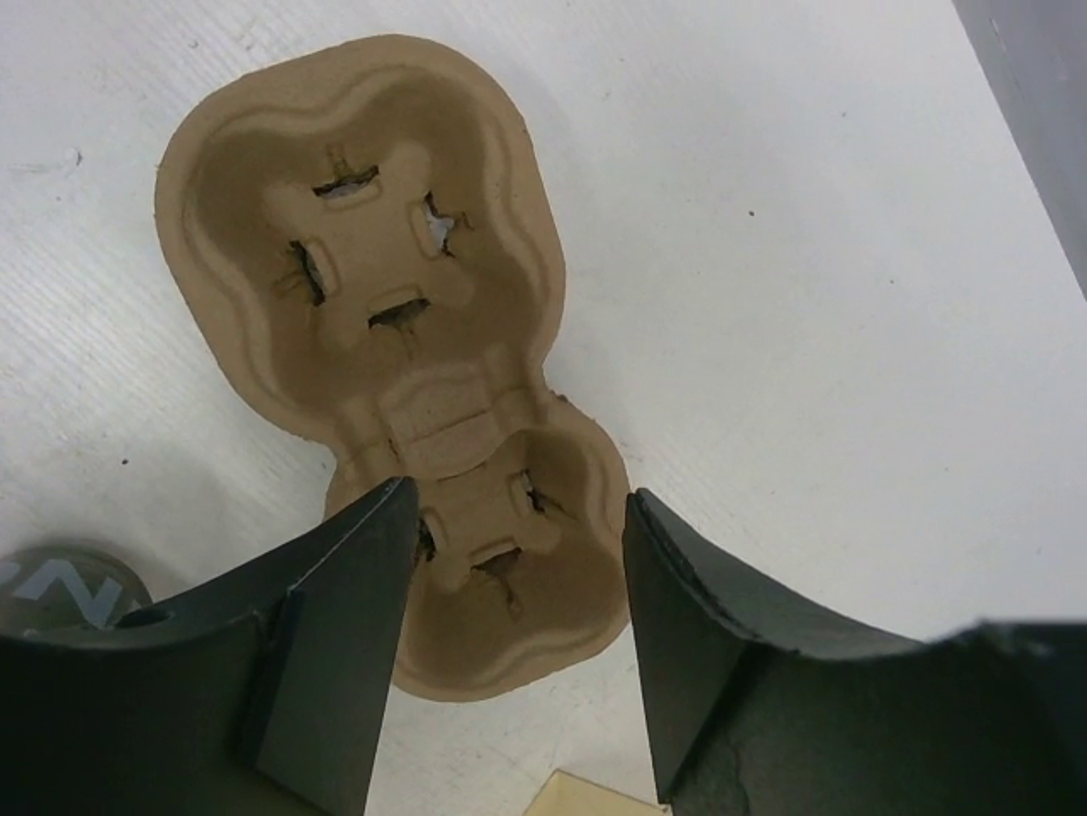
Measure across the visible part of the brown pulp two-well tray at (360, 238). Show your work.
True span ≈ 21.1 cm
Edge pixels: (304, 59), (501, 690)
Span in the image = √((501 - 304)² + (690 - 59)²) = 661 px
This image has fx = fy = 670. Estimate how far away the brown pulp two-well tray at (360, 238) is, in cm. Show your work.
Depth = focal length × true span / span in the image = 670 × 21.1 / 661 = 21.4 cm
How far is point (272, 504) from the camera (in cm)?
27.0
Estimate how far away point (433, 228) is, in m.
0.234
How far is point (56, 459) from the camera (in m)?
0.245
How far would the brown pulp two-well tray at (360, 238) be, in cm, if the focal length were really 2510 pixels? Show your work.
Depth = focal length × true span / span in the image = 2510 × 21.1 / 661 = 80.1 cm
